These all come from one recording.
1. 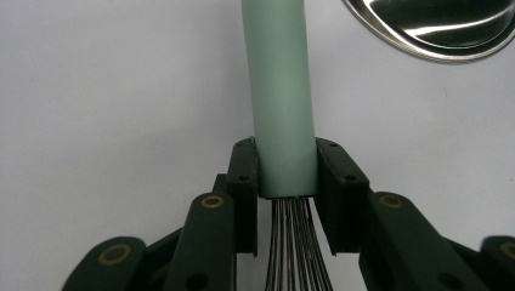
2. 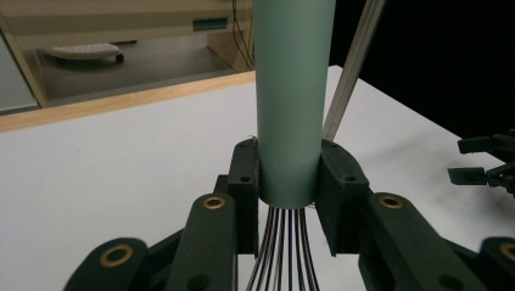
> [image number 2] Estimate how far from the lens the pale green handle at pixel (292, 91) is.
roughly 8.0 cm
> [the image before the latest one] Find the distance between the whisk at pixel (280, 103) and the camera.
roughly 8.6 cm
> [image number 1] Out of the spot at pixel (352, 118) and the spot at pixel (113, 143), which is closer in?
the spot at pixel (113, 143)
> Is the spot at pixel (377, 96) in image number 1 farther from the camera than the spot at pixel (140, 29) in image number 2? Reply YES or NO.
NO
